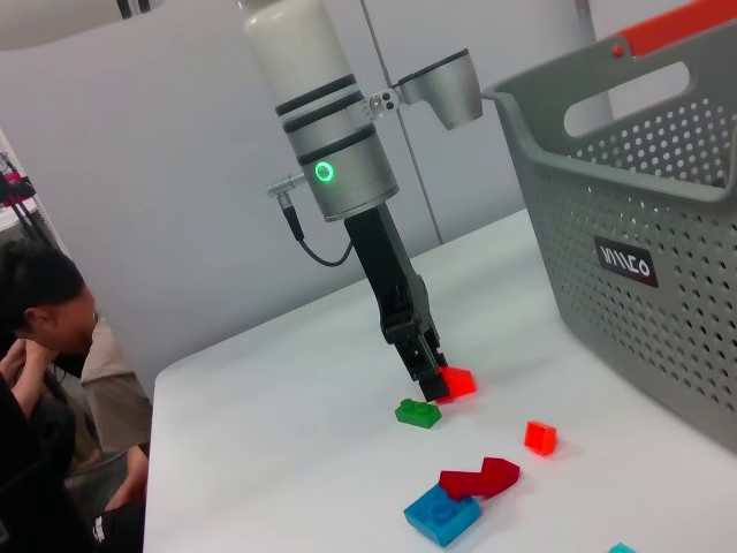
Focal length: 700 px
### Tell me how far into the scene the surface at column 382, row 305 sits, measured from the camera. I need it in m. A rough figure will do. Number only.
0.49

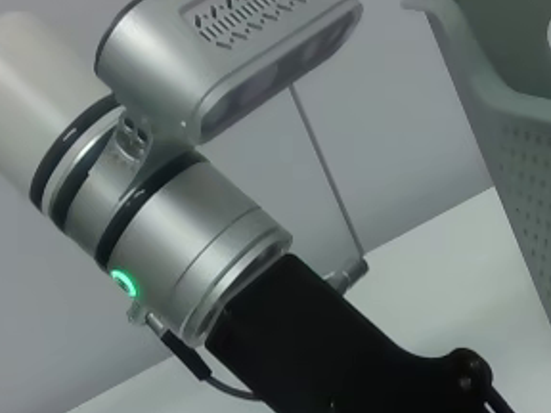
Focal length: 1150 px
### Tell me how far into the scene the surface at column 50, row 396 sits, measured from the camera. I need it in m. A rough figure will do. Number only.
0.80

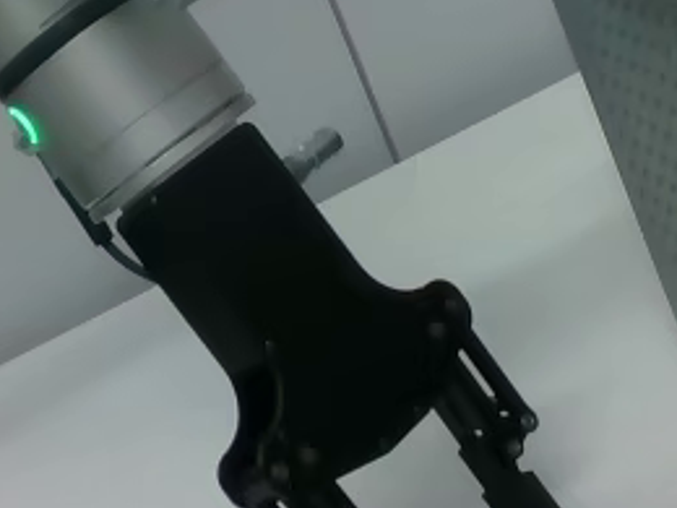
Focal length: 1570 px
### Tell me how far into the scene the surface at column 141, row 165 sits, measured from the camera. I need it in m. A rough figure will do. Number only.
0.41

